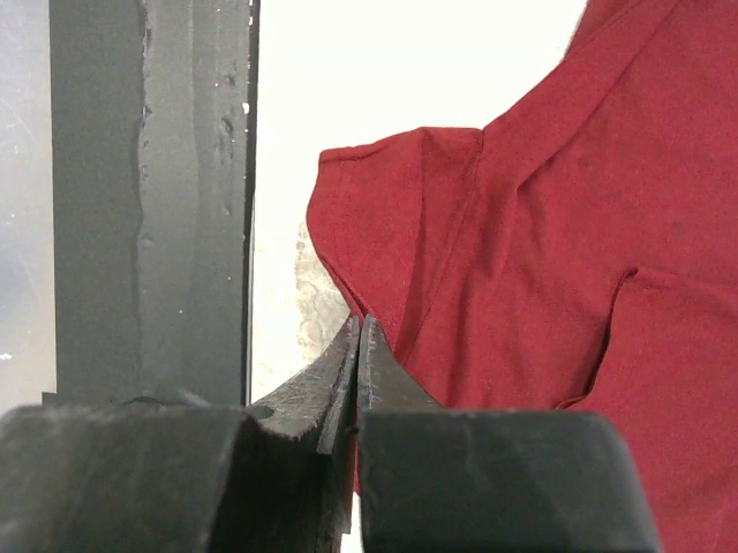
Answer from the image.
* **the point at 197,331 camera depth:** 28 cm
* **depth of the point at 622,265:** 29 cm
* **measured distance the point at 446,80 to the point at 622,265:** 16 cm
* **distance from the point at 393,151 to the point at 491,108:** 7 cm
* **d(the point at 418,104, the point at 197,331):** 20 cm
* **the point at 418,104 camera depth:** 28 cm
